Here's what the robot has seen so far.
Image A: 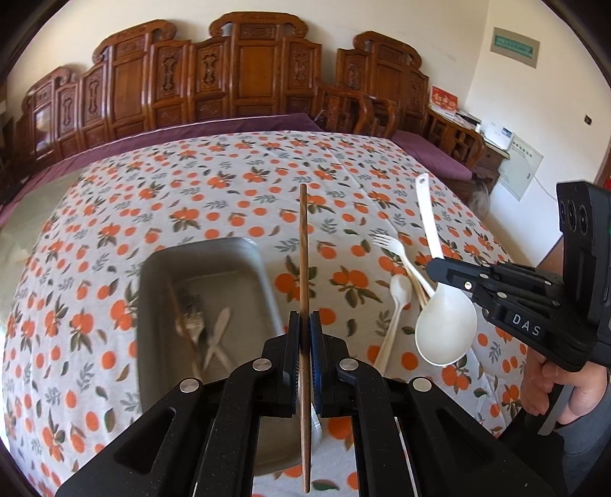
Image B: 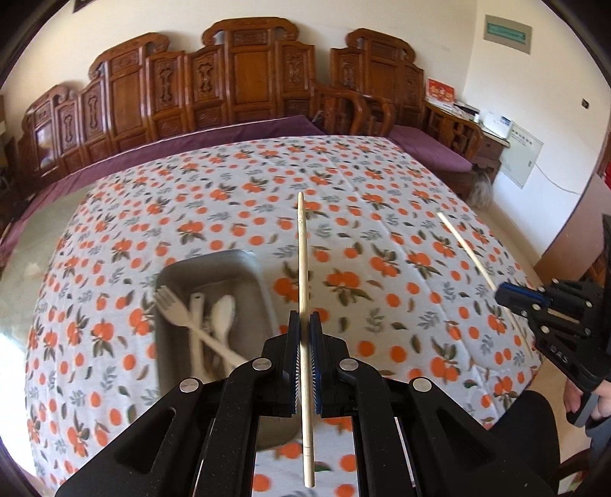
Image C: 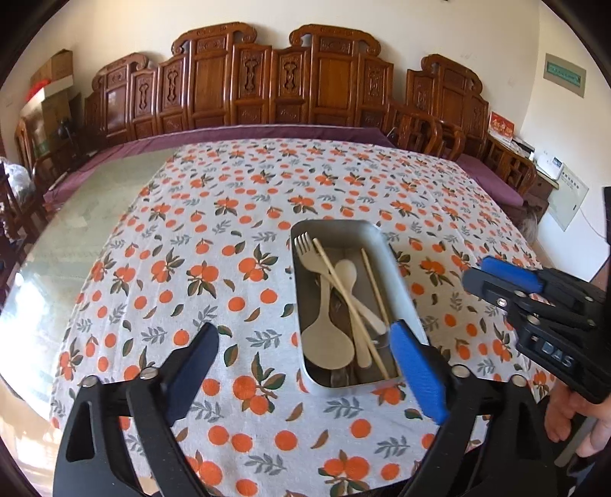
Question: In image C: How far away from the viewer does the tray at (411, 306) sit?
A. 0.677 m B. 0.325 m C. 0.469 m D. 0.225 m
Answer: D

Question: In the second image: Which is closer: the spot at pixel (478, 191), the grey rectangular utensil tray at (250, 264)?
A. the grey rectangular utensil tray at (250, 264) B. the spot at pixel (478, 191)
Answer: A

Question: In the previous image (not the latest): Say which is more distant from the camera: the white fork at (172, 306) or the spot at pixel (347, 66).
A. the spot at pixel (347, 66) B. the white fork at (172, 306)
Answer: A

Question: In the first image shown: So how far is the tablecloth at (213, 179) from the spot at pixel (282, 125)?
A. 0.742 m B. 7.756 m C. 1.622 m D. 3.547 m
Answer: A

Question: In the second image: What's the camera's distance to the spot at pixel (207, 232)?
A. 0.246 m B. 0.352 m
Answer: B

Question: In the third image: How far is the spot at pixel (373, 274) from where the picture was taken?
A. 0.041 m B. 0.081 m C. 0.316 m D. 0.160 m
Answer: C

